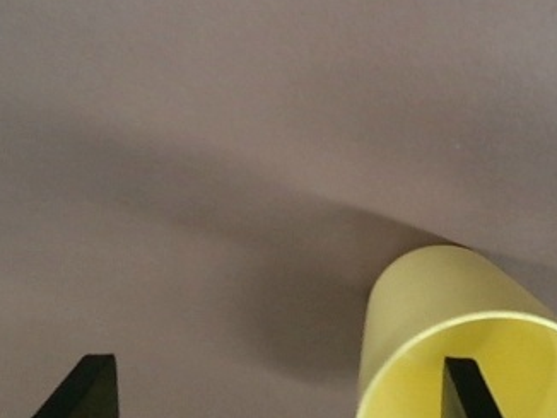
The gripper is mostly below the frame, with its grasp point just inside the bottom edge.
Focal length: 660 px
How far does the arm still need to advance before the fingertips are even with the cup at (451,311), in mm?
13mm in the pointing direction.
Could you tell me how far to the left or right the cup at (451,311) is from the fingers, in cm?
It's 4.5cm right.
